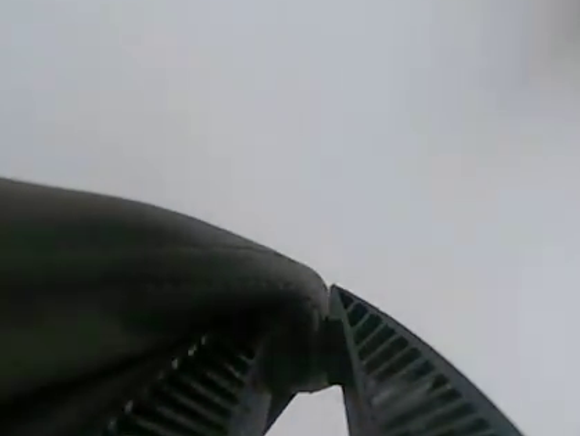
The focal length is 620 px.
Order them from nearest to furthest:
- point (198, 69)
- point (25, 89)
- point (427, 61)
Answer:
point (25, 89) → point (198, 69) → point (427, 61)

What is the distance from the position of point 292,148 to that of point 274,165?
0.02 meters

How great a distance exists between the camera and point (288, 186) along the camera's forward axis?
1.719 feet

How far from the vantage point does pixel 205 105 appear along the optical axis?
445 millimetres

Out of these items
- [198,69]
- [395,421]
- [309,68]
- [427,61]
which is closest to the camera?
[395,421]

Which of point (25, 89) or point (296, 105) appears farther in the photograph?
point (296, 105)

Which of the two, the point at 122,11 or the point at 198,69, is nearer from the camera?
the point at 122,11

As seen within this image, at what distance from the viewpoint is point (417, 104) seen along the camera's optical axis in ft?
2.00

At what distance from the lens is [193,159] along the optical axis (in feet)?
1.49

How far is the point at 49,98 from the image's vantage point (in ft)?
1.23

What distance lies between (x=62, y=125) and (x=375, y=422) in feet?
1.11

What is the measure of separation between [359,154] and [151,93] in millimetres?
220

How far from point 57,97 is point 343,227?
0.958 feet

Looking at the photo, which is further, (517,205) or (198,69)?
(517,205)

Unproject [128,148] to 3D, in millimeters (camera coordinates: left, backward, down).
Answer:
(104, -418, -45)

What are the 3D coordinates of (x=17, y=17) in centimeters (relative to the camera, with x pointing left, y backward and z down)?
(14.6, -34.9, -10.8)

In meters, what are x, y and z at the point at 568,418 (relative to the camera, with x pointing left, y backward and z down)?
(-0.248, -0.549, 0.180)

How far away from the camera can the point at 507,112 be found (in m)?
0.73

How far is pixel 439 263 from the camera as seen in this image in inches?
25.18

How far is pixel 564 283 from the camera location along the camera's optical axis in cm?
60.8

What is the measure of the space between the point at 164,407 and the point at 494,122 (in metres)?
0.69

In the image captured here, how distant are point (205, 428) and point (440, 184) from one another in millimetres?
616

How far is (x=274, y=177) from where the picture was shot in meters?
0.51
